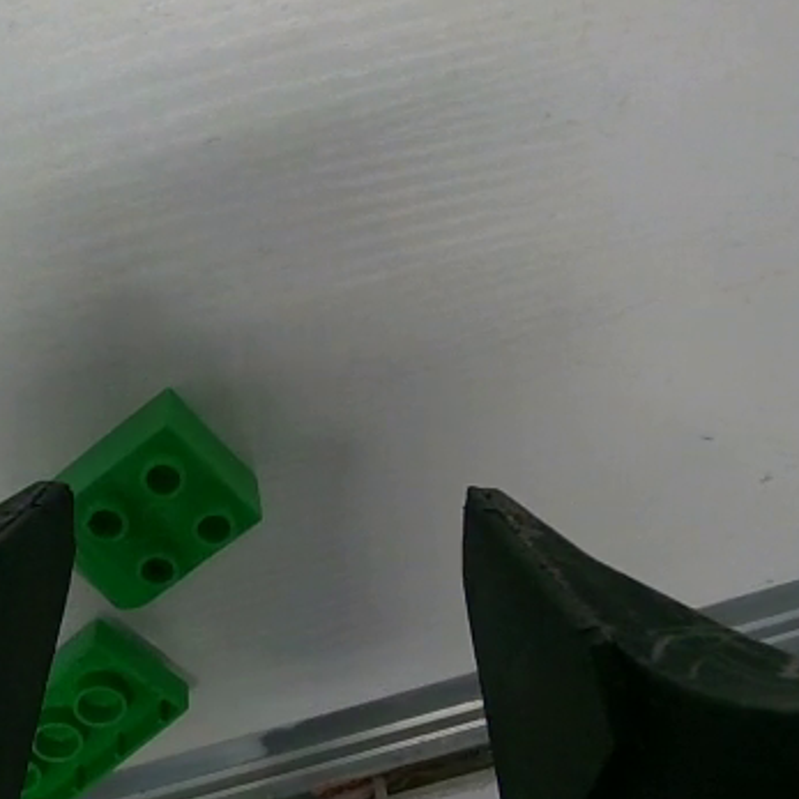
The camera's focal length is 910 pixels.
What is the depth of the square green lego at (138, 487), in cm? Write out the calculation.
True span ≈ 3.4 cm
Edge pixels: (101, 442), (200, 564)
Span in the image = sqrt((200 - 101)^2 + (564 - 442)^2) = 157 px
Distance from the camera = focal length * true span / span in the image = 910 * 3.4 / 157 = 19.7 cm
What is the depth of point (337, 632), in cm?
23.7
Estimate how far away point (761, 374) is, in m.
0.217
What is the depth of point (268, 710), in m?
0.246
